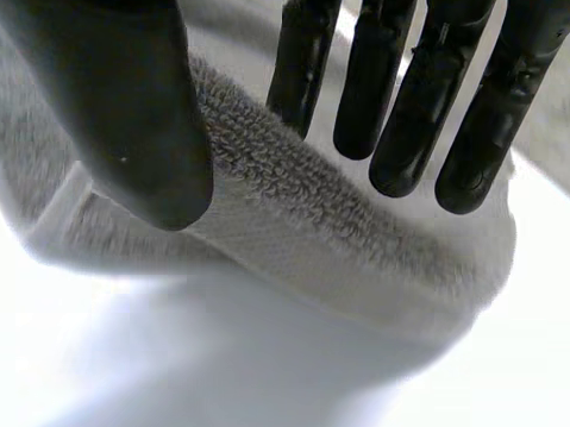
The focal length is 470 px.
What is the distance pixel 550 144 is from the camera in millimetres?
547

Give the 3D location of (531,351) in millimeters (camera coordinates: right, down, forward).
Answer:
(138, 78, 253)

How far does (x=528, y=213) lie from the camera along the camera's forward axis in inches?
17.81

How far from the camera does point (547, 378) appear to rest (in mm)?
240

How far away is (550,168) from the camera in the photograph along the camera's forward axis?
1.810 feet

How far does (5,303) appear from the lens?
0.547 ft

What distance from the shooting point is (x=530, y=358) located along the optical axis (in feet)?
0.810

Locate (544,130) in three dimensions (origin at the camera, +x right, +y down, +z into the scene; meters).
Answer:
(0.316, -0.102, 0.549)

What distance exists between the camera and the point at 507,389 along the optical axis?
224 millimetres

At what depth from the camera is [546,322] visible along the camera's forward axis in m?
0.289

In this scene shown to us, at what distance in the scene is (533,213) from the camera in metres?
0.457
